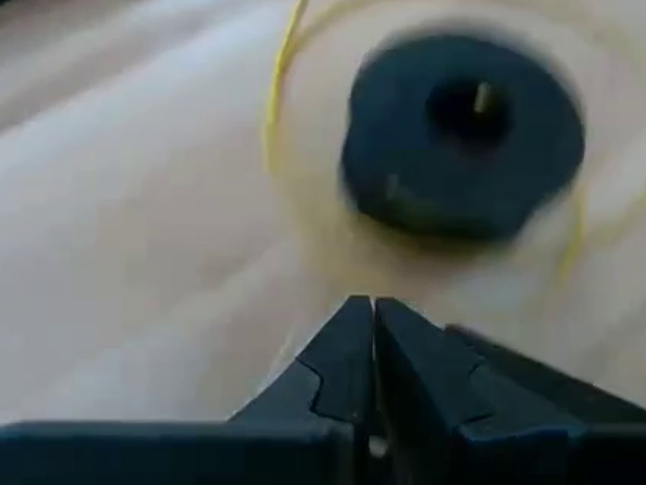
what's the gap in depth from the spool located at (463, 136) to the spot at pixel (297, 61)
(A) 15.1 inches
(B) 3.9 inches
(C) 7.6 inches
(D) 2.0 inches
(D) 2.0 inches

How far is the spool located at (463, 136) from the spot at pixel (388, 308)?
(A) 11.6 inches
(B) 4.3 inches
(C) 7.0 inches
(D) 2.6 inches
(D) 2.6 inches

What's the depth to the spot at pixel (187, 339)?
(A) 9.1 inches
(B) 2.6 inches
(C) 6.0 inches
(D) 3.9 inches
(C) 6.0 inches

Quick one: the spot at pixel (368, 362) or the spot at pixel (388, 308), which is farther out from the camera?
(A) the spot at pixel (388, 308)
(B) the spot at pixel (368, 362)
(A) the spot at pixel (388, 308)

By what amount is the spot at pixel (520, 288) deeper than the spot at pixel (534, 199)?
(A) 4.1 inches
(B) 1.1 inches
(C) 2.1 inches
(B) 1.1 inches

